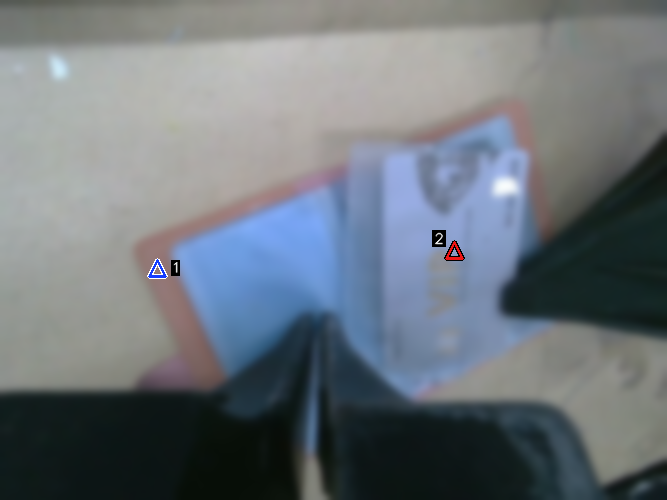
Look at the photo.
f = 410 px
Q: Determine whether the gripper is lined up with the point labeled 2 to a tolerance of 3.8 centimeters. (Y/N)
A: N
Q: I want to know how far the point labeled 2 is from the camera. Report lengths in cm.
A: approximately 15.2 centimeters
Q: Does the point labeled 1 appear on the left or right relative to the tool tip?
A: left
